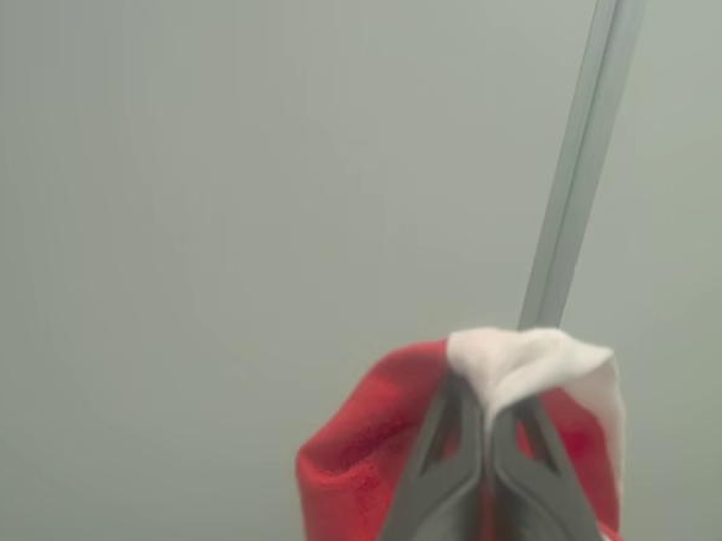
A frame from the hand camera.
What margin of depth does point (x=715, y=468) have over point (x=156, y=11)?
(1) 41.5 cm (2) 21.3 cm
1

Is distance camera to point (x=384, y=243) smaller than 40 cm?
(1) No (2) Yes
1

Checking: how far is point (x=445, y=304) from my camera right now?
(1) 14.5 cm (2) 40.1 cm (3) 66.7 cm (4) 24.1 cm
3

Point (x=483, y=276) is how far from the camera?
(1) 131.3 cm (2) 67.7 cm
2

